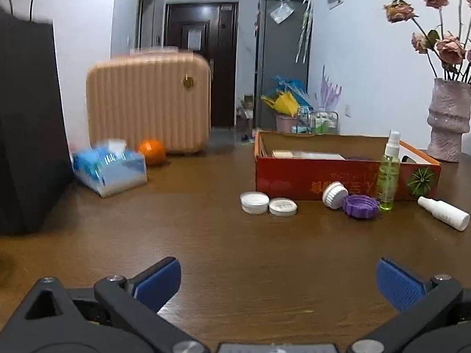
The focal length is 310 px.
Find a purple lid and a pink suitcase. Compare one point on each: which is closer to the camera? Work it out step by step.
Purple lid: at (360, 206), depth ~ 44.3 cm
Pink suitcase: at (149, 107), depth ~ 65.2 cm
Compare the depths: 44.3 < 65.2
Closer to the camera: purple lid
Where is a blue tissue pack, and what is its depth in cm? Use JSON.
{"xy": [110, 168], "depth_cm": 47.4}
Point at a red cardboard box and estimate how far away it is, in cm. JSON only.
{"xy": [347, 179], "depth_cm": 49.4}
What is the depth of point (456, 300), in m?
0.075
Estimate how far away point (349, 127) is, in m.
2.167
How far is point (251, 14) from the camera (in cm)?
443.7
